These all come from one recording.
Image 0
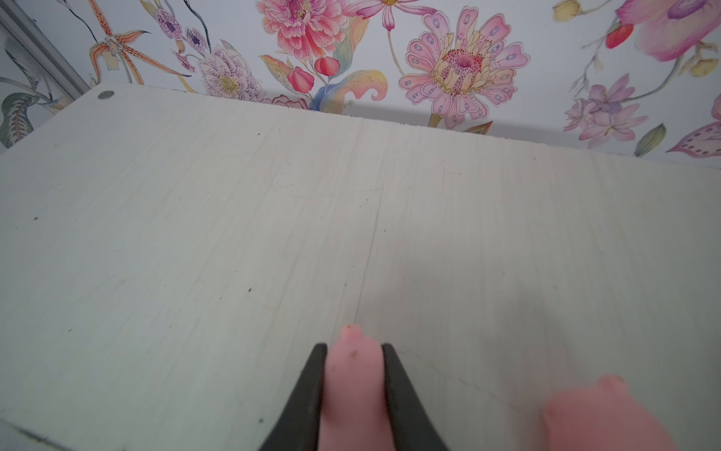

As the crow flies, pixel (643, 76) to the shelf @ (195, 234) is 18.4 inches.
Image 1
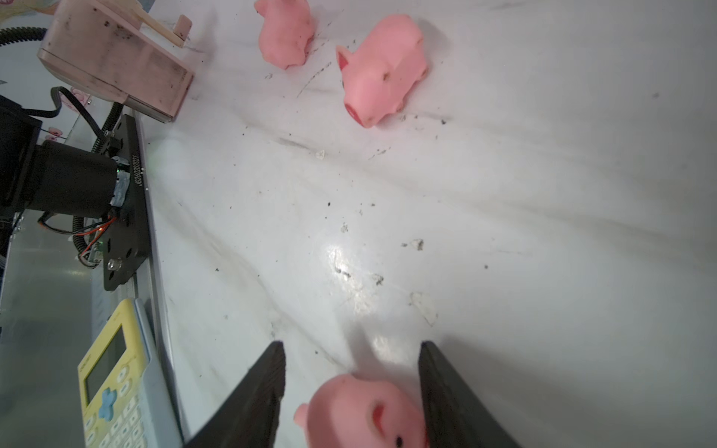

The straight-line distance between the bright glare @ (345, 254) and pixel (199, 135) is 7.3 inches.
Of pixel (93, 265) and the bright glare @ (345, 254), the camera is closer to the bright glare @ (345, 254).
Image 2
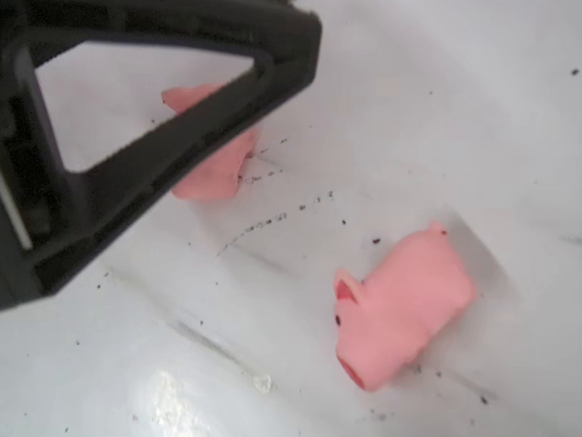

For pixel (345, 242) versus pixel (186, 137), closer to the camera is pixel (186, 137).
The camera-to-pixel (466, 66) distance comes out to 7.2 inches.
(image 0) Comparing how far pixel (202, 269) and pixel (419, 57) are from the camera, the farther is pixel (419, 57).
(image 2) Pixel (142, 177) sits 3.9 inches from the camera.
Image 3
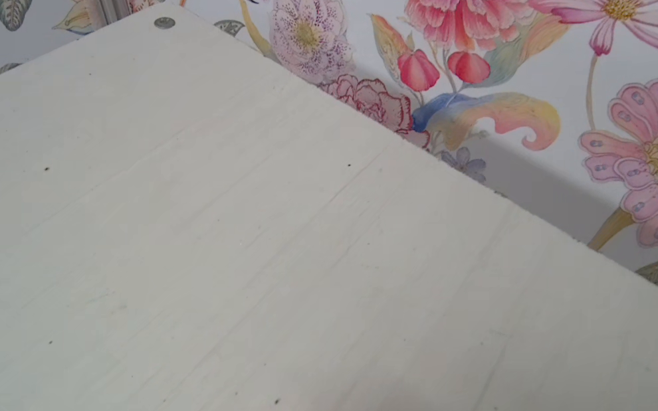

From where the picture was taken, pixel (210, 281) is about 6.6 inches away.
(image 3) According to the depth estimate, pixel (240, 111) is 9.0 inches from the camera.
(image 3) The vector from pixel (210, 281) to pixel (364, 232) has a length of 2.6 inches.
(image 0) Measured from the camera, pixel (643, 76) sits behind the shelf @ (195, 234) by 5.8 inches.
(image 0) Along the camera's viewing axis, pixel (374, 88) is 15.0 inches out.
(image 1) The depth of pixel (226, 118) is 8.2 inches.
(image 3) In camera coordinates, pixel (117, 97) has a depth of 9.0 inches.
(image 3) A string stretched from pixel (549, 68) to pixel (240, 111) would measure 10.4 inches.
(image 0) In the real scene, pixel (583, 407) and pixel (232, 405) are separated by 4.7 inches, point to point.
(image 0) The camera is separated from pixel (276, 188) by 6.1 inches.
